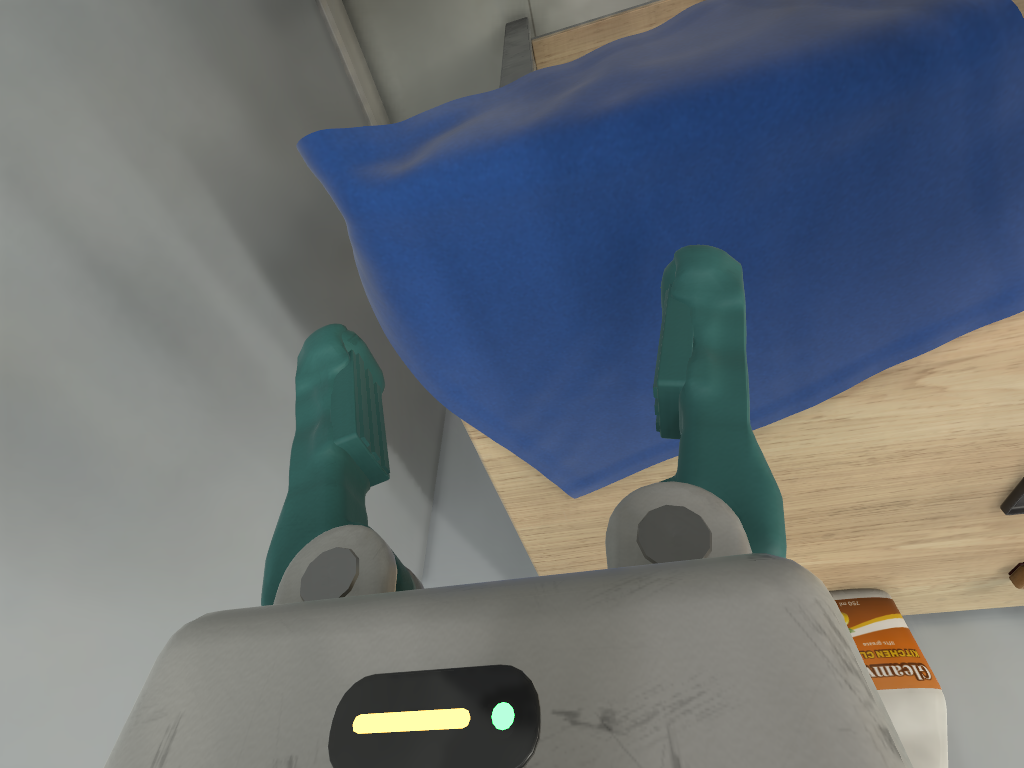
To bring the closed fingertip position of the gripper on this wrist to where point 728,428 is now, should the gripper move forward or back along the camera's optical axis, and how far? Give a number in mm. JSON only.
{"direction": "back", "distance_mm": 47}

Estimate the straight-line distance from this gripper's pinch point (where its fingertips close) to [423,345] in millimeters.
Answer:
184

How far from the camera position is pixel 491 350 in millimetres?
301

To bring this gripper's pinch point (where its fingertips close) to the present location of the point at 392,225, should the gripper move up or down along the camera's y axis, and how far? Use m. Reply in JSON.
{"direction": "up", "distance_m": 0.063}

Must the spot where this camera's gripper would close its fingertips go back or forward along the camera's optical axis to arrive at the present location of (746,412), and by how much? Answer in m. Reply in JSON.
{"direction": "back", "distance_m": 0.045}

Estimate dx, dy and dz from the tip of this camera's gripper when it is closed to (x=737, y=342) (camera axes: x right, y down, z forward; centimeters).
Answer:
(4.2, 0.8, -3.3)

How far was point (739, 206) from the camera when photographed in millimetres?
235

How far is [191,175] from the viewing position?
476 millimetres

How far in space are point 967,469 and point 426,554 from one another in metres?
0.74

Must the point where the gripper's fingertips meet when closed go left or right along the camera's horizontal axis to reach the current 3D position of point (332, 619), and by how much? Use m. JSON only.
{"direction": "left", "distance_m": 0.019}

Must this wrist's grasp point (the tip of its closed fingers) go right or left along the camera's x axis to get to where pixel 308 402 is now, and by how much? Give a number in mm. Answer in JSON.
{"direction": "left", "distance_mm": 45}

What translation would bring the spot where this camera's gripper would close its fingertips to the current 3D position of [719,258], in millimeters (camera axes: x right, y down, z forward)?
(43, -10, -23)

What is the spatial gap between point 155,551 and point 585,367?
0.36 metres

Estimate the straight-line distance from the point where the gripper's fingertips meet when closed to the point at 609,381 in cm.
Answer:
20.7

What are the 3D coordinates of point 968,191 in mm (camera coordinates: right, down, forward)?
(217, -92, 230)

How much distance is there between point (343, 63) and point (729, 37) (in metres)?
0.87

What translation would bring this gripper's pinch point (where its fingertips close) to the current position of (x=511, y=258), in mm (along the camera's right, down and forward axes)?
(0, -51, 134)

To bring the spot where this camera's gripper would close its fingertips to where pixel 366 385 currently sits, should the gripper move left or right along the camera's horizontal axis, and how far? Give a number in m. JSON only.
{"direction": "left", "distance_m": 0.034}

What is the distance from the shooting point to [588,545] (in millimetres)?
481

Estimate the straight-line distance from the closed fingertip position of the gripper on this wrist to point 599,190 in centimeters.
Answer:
13.8
